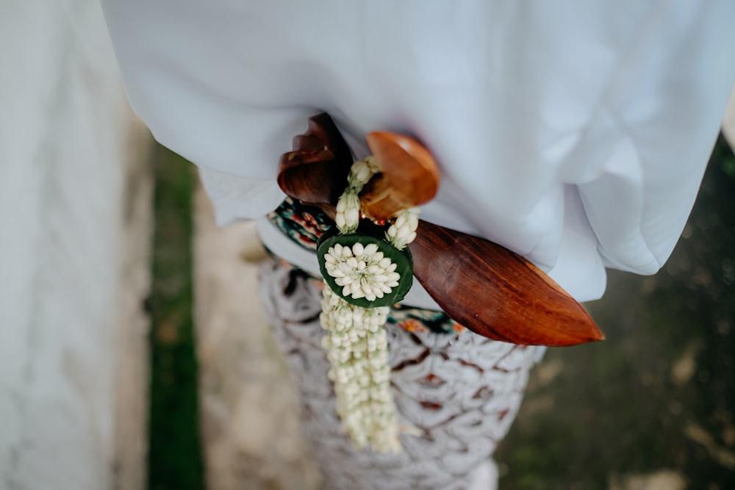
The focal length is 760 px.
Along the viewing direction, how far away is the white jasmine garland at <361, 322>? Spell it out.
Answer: Forty-three centimetres
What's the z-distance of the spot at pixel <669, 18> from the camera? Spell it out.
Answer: Thirty centimetres
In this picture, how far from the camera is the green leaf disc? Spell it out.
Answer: Thirty-seven centimetres
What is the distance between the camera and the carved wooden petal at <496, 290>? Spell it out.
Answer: Thirty-eight centimetres
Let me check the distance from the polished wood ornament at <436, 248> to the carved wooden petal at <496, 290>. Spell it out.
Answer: Four centimetres
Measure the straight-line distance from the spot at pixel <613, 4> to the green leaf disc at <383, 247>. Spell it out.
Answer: Fifteen centimetres
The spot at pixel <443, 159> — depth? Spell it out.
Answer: Thirty-four centimetres
